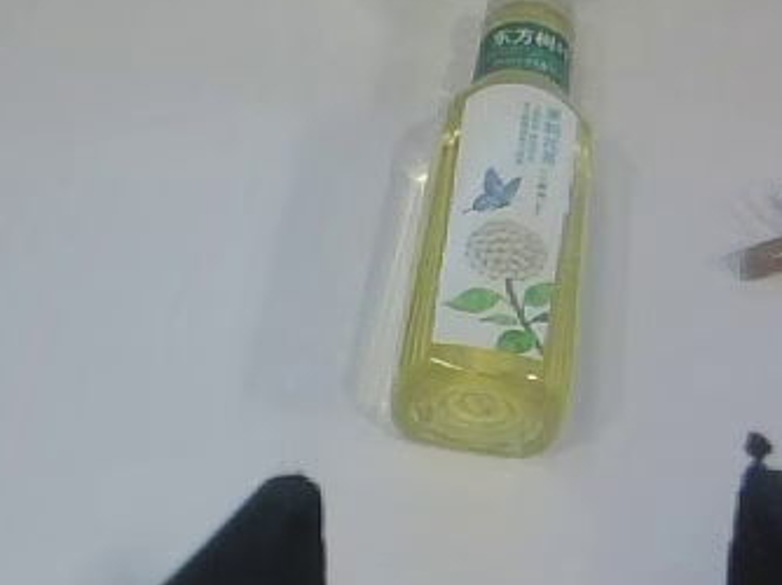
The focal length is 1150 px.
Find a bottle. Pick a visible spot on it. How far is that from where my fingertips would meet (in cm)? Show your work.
Where the fingertips would meet: pixel (528, 554), depth ≈ 12.0 cm
Bottle: pixel (492, 312), depth ≈ 37.9 cm
Ahead = object depth − fingertip depth = 37.9 − 12.0 = 25.9 cm
Right of the fingertips ≈ -0.7 cm
Down from the fingertips ≈ -1.2 cm
Distance = √(ahead² + right² + down²) = √(25.9² + (-0.7)² + (-1.2)²) = 25.9 cm
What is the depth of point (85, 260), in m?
0.43
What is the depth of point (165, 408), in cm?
40.7
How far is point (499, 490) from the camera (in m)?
0.41
